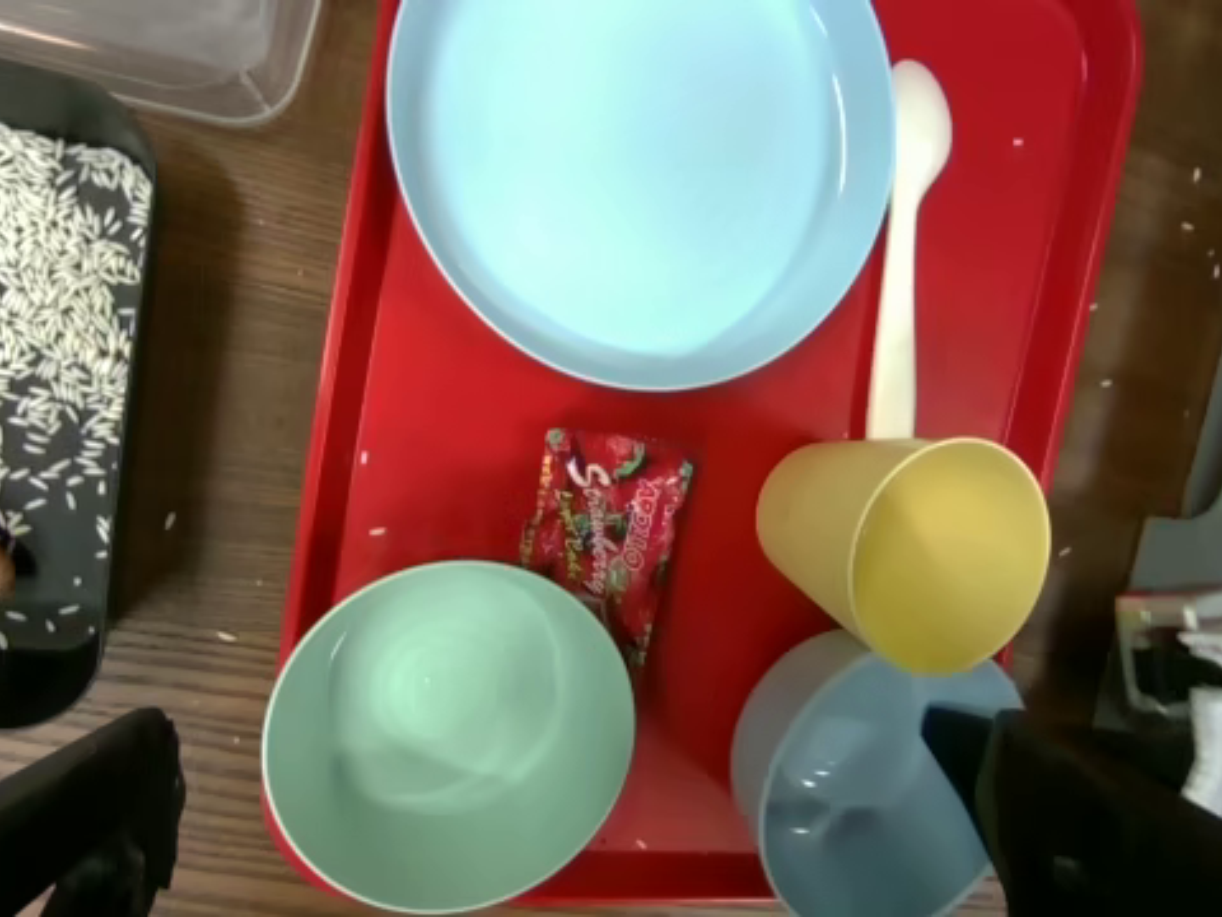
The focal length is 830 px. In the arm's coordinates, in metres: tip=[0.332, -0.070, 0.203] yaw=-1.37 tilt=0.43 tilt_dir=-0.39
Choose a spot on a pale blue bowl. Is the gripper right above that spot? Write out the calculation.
Pale blue bowl: at (645, 141)
Going straight down, the gripper lands at: (438, 497)
Offset right in the picture ≈ 0.074 m
Offset up in the picture ≈ 0.130 m
Picture right, in the arm's axes = (cos(yaw), sin(yaw)) = (cos(-1.37), sin(-1.37)) = (0.199, -0.980)
Picture up, in the arm's axes = (-sin(yaw), cos(yaw)) = (0.980, 0.199)
Move = offset right · picture right + offset up · picture up = 0.074 · (0.199, -0.980) + 0.130 · (0.980, 0.199) = (0.142, -0.047) m
Goal = tip + move = (0.332, -0.070) + (0.142, -0.047) = (0.474, -0.117) m
Distance to move = √(0.142² + (-0.047)²) = 0.150 m
Lined up (within 0.02 m)? 0.150 ≥ 0.02, so no
